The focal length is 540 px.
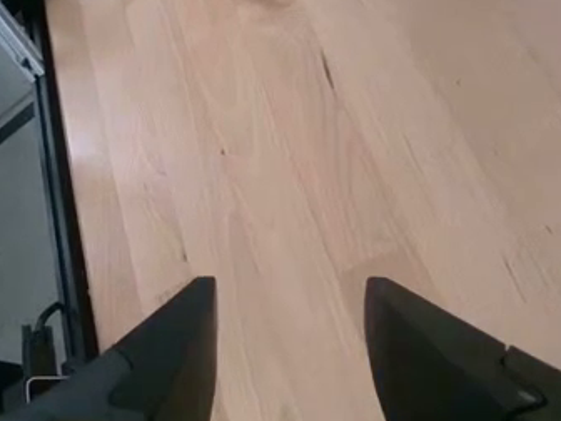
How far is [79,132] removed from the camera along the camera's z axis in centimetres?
46.5

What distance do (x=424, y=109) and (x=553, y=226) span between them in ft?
0.308

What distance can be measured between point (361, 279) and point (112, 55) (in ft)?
1.007

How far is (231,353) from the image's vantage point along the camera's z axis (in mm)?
331

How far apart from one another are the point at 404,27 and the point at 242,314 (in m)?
0.201

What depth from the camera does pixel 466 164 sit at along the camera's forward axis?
292mm

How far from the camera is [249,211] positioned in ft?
1.156

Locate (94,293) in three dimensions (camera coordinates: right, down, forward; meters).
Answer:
(-0.144, 0.064, 0.406)

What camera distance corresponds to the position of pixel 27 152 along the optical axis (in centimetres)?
188.0

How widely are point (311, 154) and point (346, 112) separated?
0.033 metres

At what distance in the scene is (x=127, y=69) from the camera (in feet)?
1.482

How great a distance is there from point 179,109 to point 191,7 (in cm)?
9.0

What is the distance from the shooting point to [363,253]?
0.307m

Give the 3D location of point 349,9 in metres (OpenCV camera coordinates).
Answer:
(0.045, -0.131, 0.355)

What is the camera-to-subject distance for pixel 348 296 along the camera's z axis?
305 mm

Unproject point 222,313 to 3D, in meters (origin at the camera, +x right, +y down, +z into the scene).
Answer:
(-0.037, 0.066, 0.343)

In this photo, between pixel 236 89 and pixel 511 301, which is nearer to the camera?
pixel 511 301

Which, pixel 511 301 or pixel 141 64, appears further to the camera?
pixel 141 64

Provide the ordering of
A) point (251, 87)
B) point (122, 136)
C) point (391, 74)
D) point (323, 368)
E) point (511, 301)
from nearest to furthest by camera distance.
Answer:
point (511, 301) → point (323, 368) → point (391, 74) → point (251, 87) → point (122, 136)

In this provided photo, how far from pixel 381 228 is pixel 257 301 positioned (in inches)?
3.46

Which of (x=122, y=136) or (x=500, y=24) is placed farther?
(x=122, y=136)

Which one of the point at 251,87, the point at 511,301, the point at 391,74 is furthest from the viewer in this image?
the point at 251,87

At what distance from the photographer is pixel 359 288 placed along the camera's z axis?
302 millimetres
